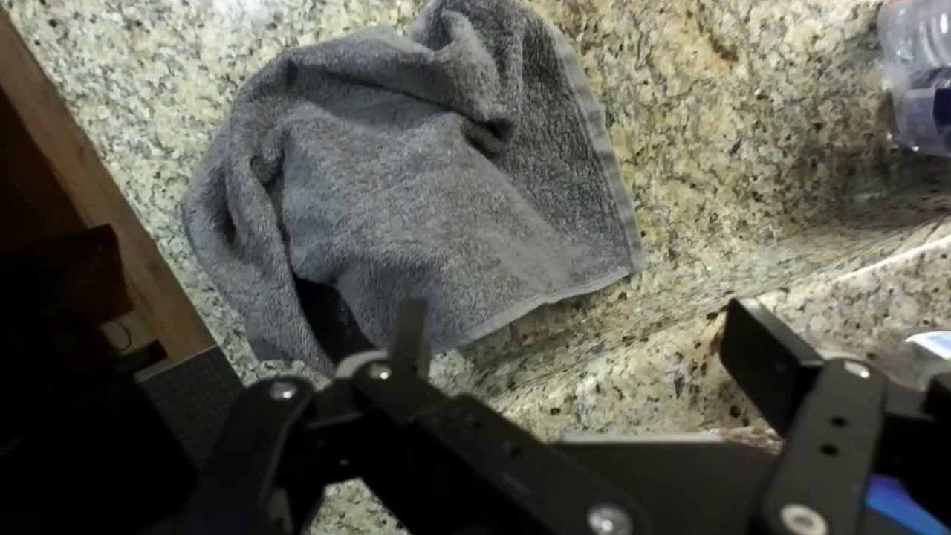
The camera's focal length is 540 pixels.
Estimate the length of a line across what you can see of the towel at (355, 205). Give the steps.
Physical span ≈ 32.8 cm
Edge pixels: (197, 259), (603, 121)
Span in the image = √((603 − 197)² + (259 − 121)²) = 429 px
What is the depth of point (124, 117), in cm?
46.2
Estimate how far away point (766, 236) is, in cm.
46.7
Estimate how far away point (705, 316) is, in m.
0.384
